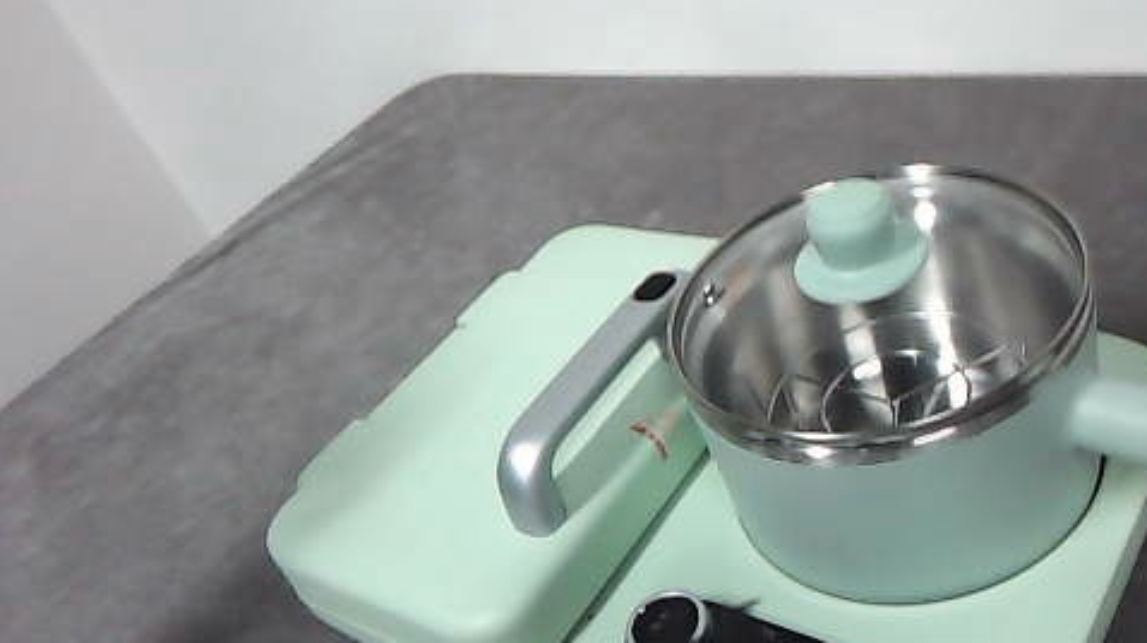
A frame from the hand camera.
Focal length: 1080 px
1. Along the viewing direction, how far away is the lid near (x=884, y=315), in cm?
I'd say 40.3 centimetres.
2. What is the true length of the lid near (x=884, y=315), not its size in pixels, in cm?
close to 15.0 centimetres
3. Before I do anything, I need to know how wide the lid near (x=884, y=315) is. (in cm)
Approximately 9.8 centimetres.
